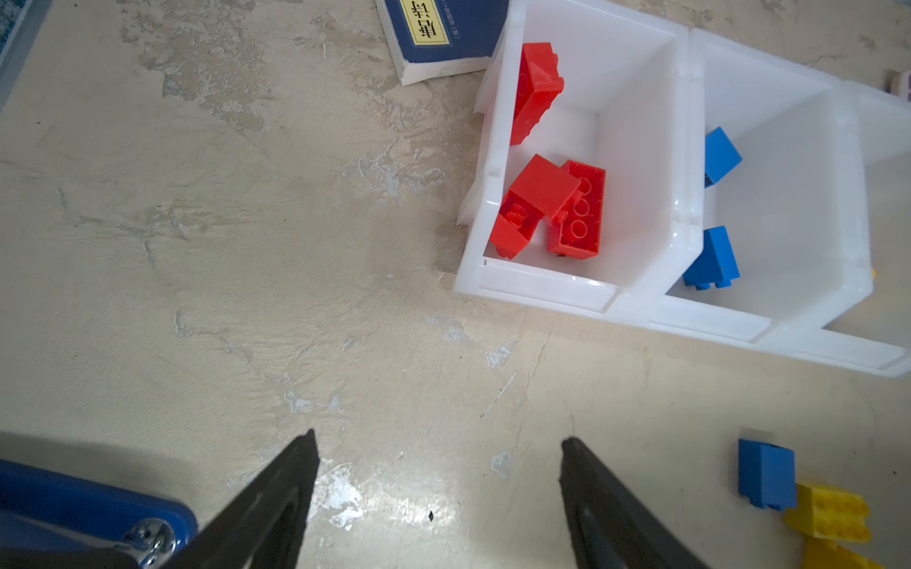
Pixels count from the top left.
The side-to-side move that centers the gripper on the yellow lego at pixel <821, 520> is 281 millimetres right.
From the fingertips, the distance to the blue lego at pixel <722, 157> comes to 305 millimetres.
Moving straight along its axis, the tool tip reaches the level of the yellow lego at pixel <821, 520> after 70 millimetres.
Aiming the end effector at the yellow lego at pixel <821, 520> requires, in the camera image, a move down.
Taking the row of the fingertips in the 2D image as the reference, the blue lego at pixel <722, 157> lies above it.
